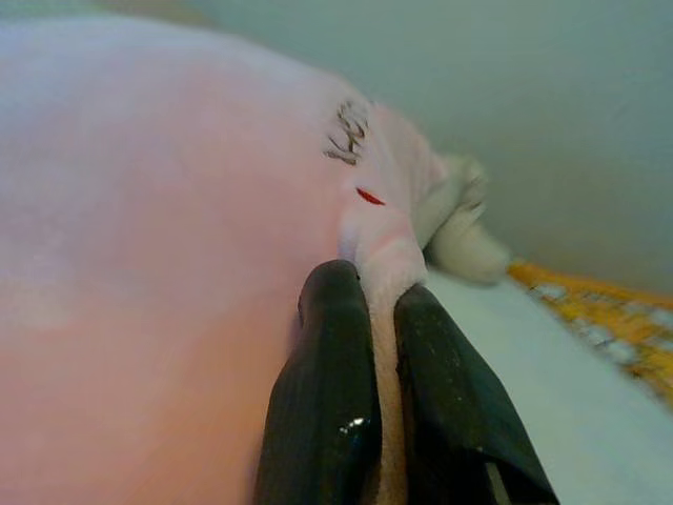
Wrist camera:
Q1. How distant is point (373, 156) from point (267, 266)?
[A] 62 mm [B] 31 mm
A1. A

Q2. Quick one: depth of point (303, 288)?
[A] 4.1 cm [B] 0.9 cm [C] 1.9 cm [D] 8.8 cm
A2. D

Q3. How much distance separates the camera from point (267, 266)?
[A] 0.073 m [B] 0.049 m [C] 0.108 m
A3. C

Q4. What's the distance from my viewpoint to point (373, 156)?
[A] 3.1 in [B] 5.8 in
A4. B

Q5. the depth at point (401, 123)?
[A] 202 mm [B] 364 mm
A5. A

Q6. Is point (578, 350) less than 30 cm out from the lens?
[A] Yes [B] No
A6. B

